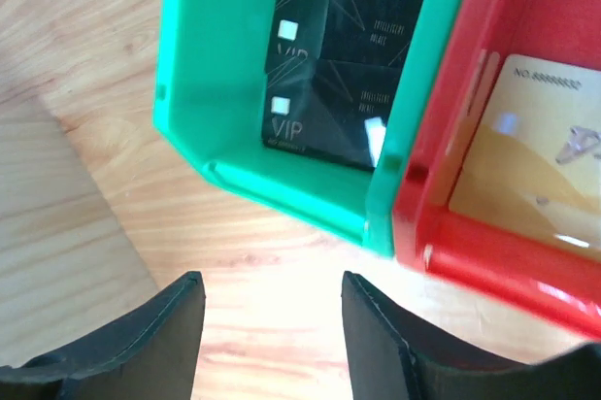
If grasping right here misses the gold card at (584, 146), should the retry be further to the right or left in the camera view? Answer in JSON. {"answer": "right"}
If the photo were mistakenly rotated 180 degrees and then flipped left-to-right, which side of centre would the gold card at (584, 146) be on, right or left? Answer in JSON. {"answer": "right"}
